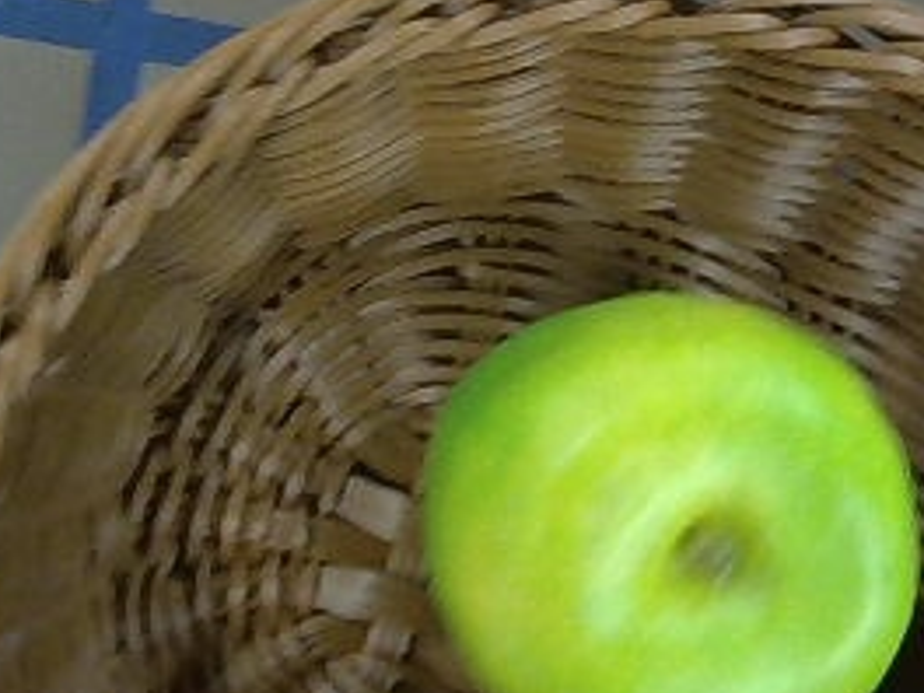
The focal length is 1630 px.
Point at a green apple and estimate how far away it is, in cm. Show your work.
Location: (670, 484)
Opposite edges: (425, 535), (915, 535)
Span in pixels = 915 − 425 = 490 px
True span ≈ 7.9 cm
Depth = focal length × true span / span in pixels = 1630 × 7.9 / 490 = 26.3 cm
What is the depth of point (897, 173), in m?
0.288
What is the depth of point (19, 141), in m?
0.319
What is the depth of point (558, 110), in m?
0.286
